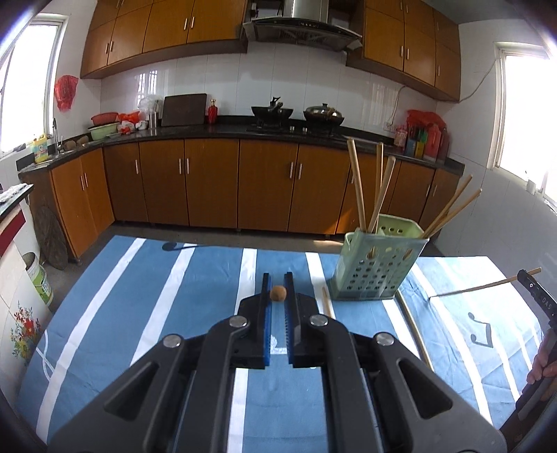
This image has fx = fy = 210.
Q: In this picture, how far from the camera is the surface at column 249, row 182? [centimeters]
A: 140.7 centimeters
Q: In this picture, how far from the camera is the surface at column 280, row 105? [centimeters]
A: 124.4 centimeters
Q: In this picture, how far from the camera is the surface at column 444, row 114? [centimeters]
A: 147.5 centimeters
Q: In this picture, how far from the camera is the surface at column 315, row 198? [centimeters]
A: 148.6 centimeters
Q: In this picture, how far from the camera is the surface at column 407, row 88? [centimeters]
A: 151.1 centimeters
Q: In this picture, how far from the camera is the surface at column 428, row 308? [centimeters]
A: 32.7 centimeters
